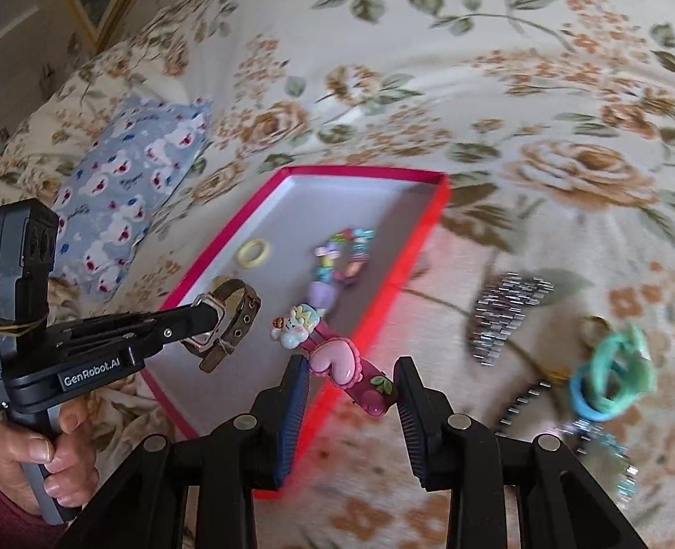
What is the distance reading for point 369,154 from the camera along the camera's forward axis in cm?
39.2

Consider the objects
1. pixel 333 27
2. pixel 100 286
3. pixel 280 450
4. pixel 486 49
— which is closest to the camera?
pixel 280 450

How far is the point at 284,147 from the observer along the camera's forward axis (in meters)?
0.506

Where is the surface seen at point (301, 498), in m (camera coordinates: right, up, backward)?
(-0.023, -0.131, -0.146)

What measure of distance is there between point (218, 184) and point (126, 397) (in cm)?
41.7

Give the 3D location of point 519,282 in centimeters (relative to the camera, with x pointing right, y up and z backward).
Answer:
(12.5, -0.4, -18.7)

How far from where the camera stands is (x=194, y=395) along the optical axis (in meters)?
0.233

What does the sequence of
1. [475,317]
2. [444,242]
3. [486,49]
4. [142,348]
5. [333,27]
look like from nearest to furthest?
[142,348] → [475,317] → [444,242] → [486,49] → [333,27]

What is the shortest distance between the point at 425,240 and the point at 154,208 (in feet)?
2.115

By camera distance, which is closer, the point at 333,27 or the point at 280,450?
the point at 280,450

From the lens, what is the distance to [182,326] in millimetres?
171

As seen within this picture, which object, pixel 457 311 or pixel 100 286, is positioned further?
pixel 100 286

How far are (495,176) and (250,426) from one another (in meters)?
0.288

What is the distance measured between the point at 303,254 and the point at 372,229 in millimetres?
68

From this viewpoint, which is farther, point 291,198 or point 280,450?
point 291,198

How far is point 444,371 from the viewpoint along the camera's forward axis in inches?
6.67

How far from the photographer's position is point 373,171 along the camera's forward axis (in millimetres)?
300

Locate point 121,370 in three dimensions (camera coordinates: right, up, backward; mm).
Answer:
(-102, -44, -115)

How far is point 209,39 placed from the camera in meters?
0.528

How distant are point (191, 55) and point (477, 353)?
0.870 m

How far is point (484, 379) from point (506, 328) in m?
0.038

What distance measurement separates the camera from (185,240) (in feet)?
1.540

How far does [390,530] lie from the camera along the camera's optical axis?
11.4 cm
